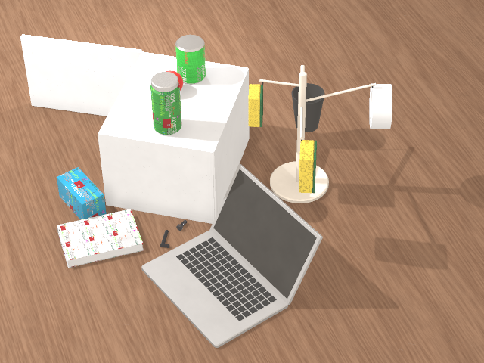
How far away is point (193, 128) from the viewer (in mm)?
2918

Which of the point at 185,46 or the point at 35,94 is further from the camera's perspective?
the point at 35,94

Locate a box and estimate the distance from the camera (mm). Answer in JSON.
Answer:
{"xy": [81, 194], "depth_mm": 2999}

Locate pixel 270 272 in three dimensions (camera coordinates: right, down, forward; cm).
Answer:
(6.8, 22.0, 283.6)

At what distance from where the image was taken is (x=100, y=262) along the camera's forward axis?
2921 mm

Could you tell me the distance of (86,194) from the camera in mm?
2999

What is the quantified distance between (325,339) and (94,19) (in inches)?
57.54

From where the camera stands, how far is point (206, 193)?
9.676 feet

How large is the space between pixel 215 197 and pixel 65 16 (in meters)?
1.060

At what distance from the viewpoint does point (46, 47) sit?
10.552ft

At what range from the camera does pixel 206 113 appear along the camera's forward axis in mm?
2961

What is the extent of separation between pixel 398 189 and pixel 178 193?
59.0 cm

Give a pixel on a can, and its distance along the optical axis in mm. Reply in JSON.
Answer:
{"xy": [190, 58], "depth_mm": 2991}

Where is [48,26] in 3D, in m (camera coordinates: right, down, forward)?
(-0.603, -0.483, 3.669)

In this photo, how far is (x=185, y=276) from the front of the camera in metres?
2.867

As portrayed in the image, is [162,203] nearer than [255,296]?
No

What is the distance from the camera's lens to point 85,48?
318.9cm

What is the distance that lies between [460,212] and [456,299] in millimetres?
304

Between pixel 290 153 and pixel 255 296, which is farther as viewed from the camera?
pixel 290 153
